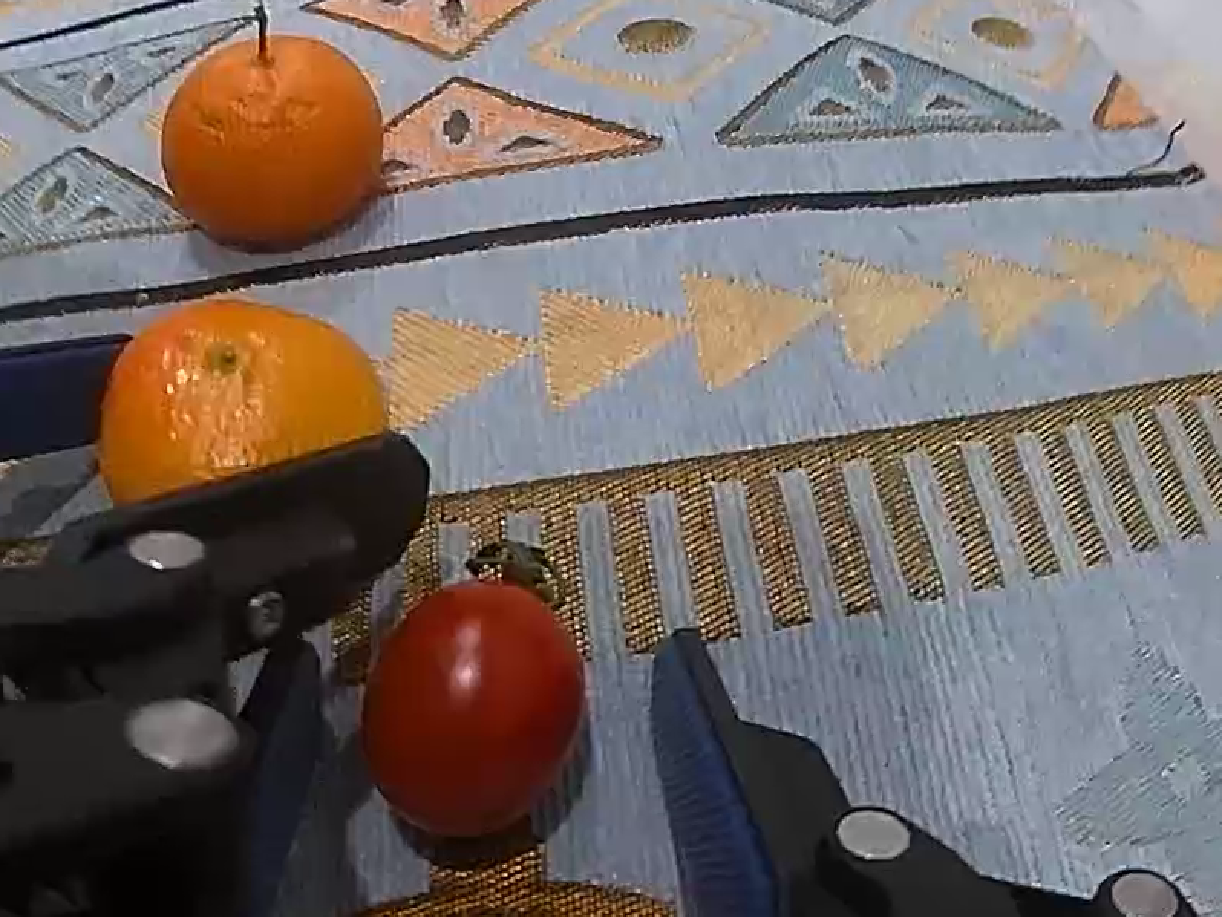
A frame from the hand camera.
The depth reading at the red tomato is 0.10 m.
